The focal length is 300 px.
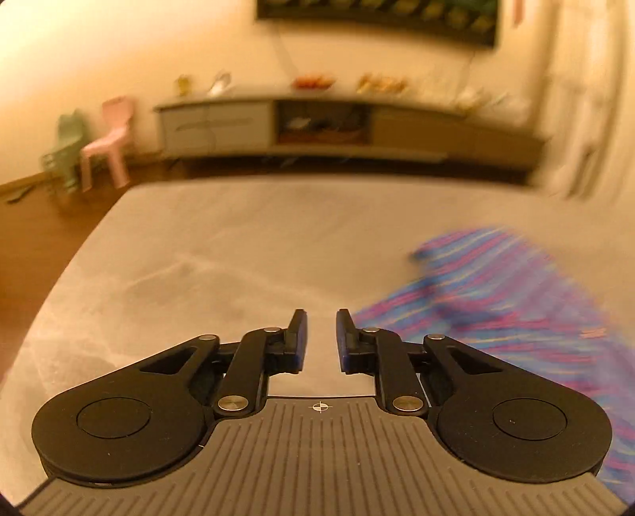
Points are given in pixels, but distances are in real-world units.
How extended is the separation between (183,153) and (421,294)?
1528 mm

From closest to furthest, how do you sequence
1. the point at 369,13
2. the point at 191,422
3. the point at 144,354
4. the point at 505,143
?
the point at 191,422, the point at 144,354, the point at 369,13, the point at 505,143

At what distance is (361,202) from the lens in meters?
0.381

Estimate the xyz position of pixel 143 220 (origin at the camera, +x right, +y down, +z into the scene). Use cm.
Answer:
(-23.3, -3.9, 33.6)

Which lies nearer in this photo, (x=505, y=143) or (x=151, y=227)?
(x=151, y=227)

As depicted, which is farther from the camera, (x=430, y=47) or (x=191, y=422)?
(x=430, y=47)

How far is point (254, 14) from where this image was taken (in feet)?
3.950

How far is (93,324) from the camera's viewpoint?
0.679ft

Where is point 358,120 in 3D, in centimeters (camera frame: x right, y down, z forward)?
(19.3, -71.3, 152.3)

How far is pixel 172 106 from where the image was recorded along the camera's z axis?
48.78 inches

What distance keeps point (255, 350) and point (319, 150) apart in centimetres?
146.5

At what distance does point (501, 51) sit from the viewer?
1.406 metres

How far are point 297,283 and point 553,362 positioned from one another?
0.234m

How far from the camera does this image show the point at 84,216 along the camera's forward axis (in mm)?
1236

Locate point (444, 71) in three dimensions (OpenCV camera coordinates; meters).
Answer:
(0.754, -1.122, 1.519)

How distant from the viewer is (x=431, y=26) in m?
1.273

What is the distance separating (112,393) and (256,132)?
58.53 inches

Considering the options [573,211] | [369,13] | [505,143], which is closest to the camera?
[573,211]

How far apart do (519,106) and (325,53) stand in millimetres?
1358

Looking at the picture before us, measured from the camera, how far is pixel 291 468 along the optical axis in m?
0.045

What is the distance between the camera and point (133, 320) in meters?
0.218

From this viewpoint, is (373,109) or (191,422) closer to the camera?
(191,422)

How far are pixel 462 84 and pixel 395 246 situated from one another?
185.5 centimetres
